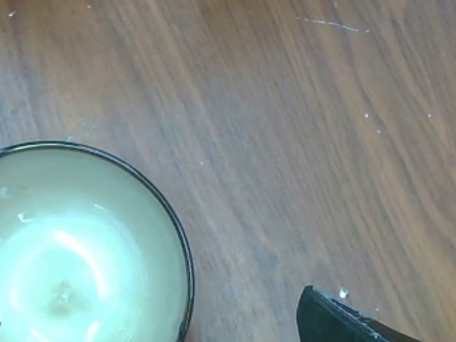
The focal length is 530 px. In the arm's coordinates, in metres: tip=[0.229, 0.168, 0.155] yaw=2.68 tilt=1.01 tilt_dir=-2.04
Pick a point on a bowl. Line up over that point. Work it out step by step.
Bowl: pixel (51, 224)
Spot straight below the gripper: (146, 305)
Offset right in the image: about -0.050 m
Offset up in the image: about 0.043 m
Image right, in the arm's axes = (cos(yaw), sin(yaw)) = (cos(2.68), sin(2.68)) = (-0.895, 0.445)
Image up, in the arm's axes = (-sin(yaw), cos(yaw)) = (-0.445, -0.895)
Move = offset right * image right + offset up * image up = -0.050 * (-0.895, 0.445) + 0.043 * (-0.445, -0.895) = (0.026, -0.061) m
Goal = tip + move = (0.229, 0.168) + (0.026, -0.061) = (0.255, 0.107) m
Length of the move = sqrt(0.026^2 + (-0.061)^2) = 0.066 m
Already lined up (within 0.02 m)? 0.066 >= 0.02, so no
